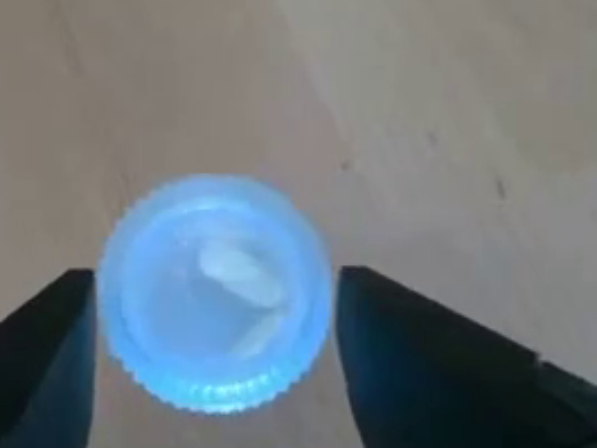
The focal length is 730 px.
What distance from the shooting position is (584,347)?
15.8 cm

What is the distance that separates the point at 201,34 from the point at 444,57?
0.176 ft

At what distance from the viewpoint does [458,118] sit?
163mm

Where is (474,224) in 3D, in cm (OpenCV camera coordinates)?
(3.5, 0.0, 16.0)

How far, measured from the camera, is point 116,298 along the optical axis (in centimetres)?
10.6

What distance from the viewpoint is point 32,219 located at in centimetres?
15.1

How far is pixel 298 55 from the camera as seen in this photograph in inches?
6.39

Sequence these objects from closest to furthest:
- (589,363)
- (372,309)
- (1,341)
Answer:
1. (1,341)
2. (372,309)
3. (589,363)

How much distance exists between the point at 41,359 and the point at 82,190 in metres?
0.09

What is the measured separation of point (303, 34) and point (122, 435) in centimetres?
9.5

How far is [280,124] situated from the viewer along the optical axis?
0.16m

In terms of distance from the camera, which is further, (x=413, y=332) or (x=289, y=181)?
(x=289, y=181)

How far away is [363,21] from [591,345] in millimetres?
81

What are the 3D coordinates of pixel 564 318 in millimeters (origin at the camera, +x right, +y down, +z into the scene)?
(51, 18, 158)

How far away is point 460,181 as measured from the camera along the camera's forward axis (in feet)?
0.53

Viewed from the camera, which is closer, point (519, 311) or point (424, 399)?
point (424, 399)

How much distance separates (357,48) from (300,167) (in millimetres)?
30

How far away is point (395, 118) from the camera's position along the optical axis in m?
0.16

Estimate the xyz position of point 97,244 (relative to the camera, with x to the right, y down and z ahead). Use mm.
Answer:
(-43, 5, 151)

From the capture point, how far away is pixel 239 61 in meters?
0.16

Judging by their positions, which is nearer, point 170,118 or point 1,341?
point 1,341

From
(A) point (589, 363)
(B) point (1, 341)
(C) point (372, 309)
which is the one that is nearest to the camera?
(B) point (1, 341)

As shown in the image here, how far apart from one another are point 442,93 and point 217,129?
0.05m
